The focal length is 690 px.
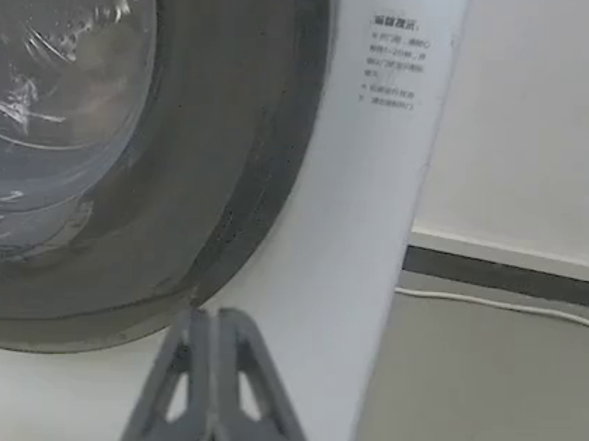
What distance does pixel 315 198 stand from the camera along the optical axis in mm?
422

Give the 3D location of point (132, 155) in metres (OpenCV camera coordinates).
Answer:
(-0.093, -0.038, 0.394)

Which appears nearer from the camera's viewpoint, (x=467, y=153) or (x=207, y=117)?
(x=207, y=117)

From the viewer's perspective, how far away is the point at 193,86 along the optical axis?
365 mm

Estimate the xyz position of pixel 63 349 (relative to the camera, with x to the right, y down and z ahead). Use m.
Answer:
(-0.168, 0.093, 0.479)

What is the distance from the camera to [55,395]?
1.856ft

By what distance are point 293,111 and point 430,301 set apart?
72.2 cm

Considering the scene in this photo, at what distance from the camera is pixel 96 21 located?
441 millimetres

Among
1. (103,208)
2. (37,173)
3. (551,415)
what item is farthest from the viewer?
(551,415)

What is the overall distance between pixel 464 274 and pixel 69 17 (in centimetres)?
74.4

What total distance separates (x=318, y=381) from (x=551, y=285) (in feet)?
2.070

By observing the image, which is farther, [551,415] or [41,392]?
[551,415]

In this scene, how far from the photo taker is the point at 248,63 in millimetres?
345

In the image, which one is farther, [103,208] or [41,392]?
[41,392]

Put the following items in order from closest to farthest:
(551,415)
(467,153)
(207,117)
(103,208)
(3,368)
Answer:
(207,117), (103,208), (3,368), (551,415), (467,153)

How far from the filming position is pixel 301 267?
44.9cm

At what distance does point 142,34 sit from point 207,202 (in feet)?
0.414

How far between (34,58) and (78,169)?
3.16 inches

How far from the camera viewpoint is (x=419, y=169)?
40.1 centimetres

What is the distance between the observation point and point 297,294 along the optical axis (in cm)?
45.9

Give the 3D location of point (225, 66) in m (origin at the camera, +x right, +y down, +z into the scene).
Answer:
(-0.035, -0.077, 0.352)

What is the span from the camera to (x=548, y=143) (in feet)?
3.070

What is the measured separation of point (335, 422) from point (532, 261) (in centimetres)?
59.1
